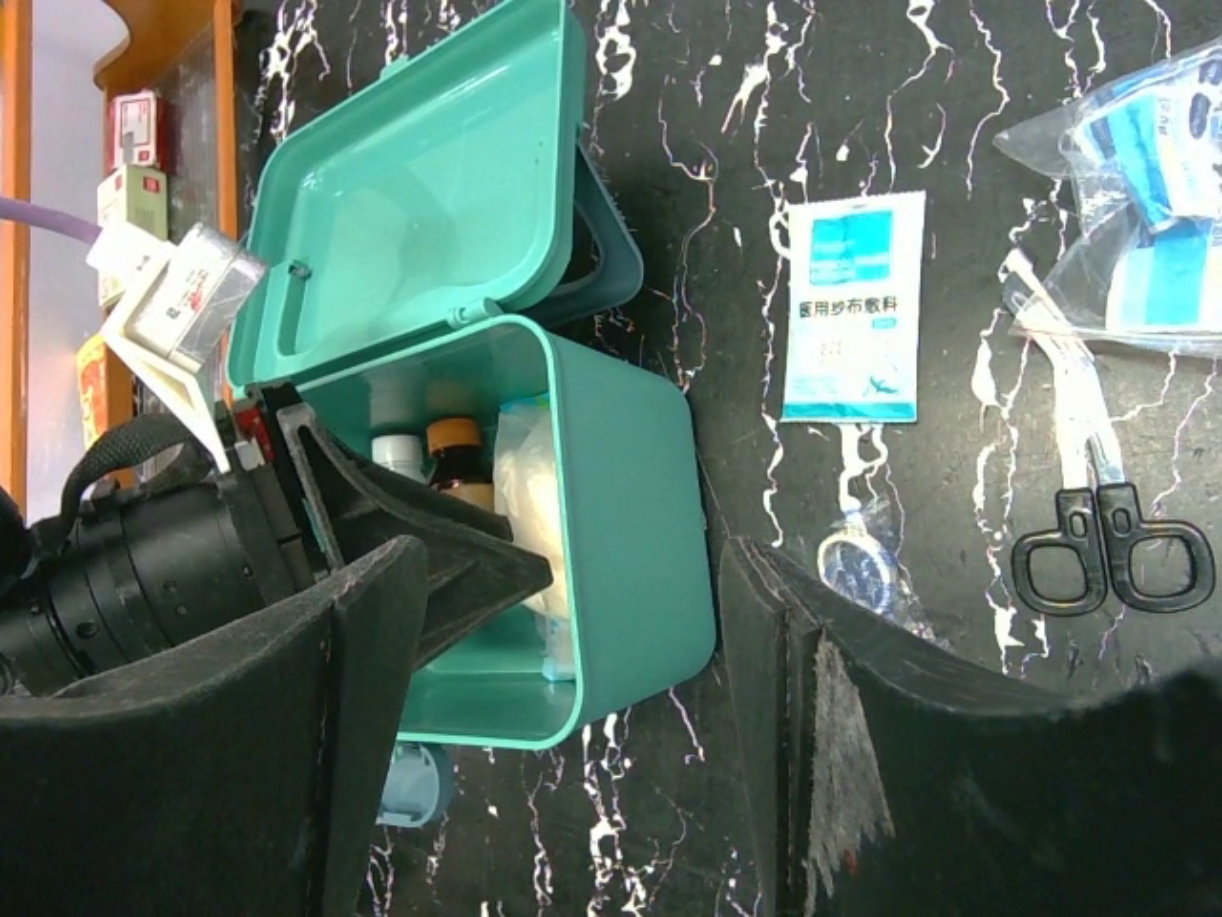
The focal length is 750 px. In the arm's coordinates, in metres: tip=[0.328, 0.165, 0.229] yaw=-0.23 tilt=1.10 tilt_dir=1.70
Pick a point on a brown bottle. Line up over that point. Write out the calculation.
Brown bottle: at (455, 447)
Spot straight below the gripper: (850, 549)
Error right in the picture ≈ -0.206 m
Error up in the picture ≈ 0.056 m
Picture right, in the arm's axes = (cos(yaw), sin(yaw)) = (cos(-0.23), sin(-0.23)) = (0.974, -0.228)
Picture up, in the arm's axes = (-sin(yaw), cos(yaw)) = (0.228, 0.974)
Move = error right × picture right + error up × picture up = -0.206 × (0.974, -0.228) + 0.056 × (0.228, 0.974) = (-0.188, 0.102) m
New position = tip + move = (0.328, 0.165) + (-0.188, 0.102) = (0.140, 0.267) m
Distance to move = √((-0.188)² + 0.102²) = 0.214 m
Lined up already (within 0.02 m)? 0.214 ≥ 0.02, so no
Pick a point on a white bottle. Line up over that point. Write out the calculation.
White bottle: at (401, 453)
Spot straight below the gripper: (850, 549)
Error right in the picture ≈ -0.248 m
Error up in the picture ≈ 0.056 m
Picture right, in the arm's axes = (cos(yaw), sin(yaw)) = (cos(-0.23), sin(-0.23)) = (0.974, -0.228)
Picture up, in the arm's axes = (-sin(yaw), cos(yaw)) = (0.228, 0.974)
Move = error right × picture right + error up × picture up = -0.248 × (0.974, -0.228) + 0.056 × (0.228, 0.974) = (-0.229, 0.111) m
New position = tip + move = (0.328, 0.165) + (-0.229, 0.111) = (0.099, 0.276) m
Distance to move = √((-0.229)² + 0.111²) = 0.254 m
Lined up already (within 0.02 m)? 0.254 ≥ 0.02, so no
